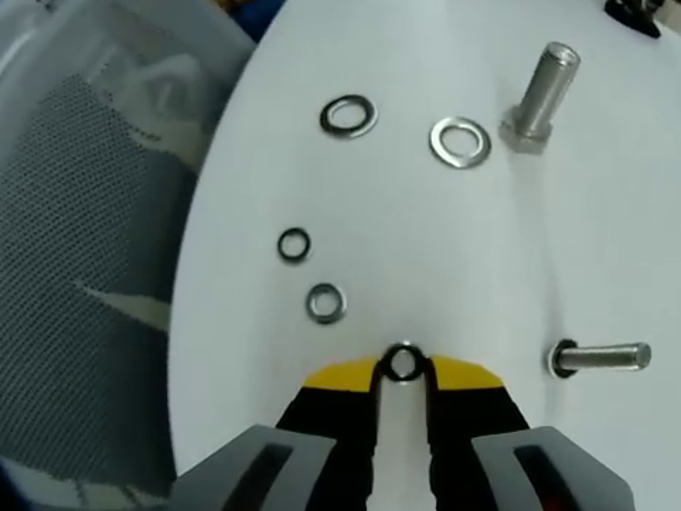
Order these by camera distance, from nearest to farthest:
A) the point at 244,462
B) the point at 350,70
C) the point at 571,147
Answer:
the point at 244,462, the point at 571,147, the point at 350,70

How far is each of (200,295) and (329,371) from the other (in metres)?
0.095

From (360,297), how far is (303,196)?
2.44 inches

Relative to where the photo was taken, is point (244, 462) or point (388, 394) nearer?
point (244, 462)

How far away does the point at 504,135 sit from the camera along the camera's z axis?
14.6cm

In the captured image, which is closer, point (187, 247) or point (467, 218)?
point (467, 218)

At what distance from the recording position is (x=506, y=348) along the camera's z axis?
0.116m

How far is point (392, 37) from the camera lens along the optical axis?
18.9 cm

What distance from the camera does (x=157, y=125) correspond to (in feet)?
0.611

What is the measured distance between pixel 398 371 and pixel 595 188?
0.152m

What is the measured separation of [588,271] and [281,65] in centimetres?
25.2

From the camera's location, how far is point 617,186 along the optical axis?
12.2cm

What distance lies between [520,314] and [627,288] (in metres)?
0.073

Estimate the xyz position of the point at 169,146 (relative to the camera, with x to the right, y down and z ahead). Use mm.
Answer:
(-138, -79, 196)

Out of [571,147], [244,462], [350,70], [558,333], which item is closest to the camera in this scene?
[244,462]

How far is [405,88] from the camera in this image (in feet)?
0.556

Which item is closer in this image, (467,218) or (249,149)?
(467,218)

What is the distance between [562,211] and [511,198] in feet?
0.103

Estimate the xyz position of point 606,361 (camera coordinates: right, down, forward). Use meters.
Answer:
(0.090, 0.041, 0.069)

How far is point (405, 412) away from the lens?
0.386 feet

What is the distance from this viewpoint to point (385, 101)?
0.552 ft

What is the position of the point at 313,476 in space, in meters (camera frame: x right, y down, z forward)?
(-0.008, 0.045, 0.049)

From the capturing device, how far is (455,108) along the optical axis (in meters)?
0.158
